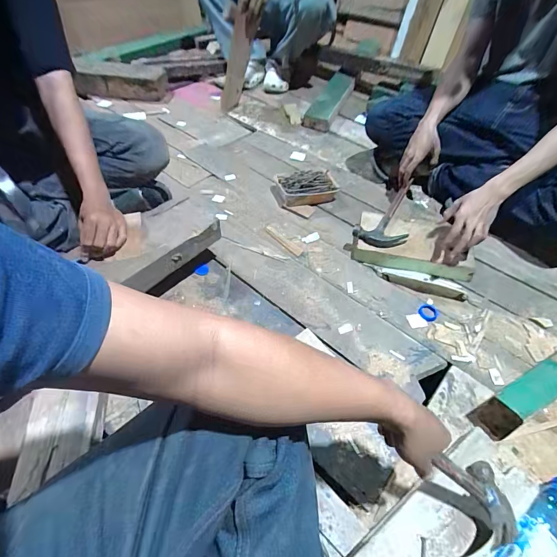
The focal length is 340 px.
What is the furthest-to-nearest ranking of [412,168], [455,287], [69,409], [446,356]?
[412,168] > [455,287] > [446,356] > [69,409]

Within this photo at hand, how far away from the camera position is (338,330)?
0.753 meters

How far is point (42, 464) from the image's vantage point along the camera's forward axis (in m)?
0.526

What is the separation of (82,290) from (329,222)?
0.816 metres

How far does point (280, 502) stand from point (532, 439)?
52.7 cm

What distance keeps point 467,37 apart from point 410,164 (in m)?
0.357

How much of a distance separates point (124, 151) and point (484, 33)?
0.966m

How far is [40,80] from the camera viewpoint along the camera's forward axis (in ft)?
2.324

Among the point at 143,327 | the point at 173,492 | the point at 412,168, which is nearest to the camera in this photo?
the point at 143,327

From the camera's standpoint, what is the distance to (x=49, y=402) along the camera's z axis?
574mm

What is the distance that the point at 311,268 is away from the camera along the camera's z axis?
85.7 cm

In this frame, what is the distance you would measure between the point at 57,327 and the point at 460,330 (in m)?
0.768

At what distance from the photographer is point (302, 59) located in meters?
1.402

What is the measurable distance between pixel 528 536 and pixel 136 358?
1.966 ft

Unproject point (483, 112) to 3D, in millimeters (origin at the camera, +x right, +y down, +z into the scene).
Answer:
(542, -437, 904)

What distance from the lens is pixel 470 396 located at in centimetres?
66.6

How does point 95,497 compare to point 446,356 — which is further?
point 446,356

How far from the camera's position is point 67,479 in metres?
0.373

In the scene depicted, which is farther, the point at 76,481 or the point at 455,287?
the point at 455,287

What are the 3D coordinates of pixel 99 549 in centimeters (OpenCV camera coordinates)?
(-16.7, 25.4, 32.1)

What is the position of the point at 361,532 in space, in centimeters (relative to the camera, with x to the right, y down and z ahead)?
(12.8, 39.1, 52.8)

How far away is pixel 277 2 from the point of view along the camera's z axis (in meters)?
1.187
